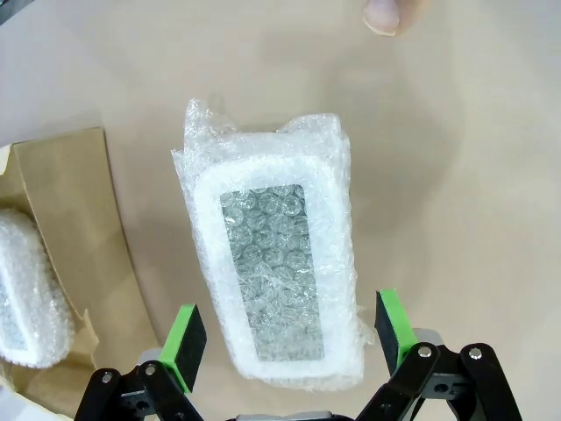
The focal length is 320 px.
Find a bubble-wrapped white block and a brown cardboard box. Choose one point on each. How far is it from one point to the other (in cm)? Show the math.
Bubble-wrapped white block: pixel (266, 195), depth ~ 14.5 cm
Brown cardboard box: pixel (55, 179), depth ~ 15.0 cm
Difference in the image plane ~ 12.4 cm
Depth difference = 15.0 - 14.5 = 0.5 cm
Total distance = sqrt(difference in the image plane**2 + depth difference**2) = sqrt(12.4**2 + 0.5**2) = 12.4 cm
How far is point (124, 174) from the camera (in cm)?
21.0
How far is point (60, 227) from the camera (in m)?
0.152
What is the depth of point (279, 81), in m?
0.181
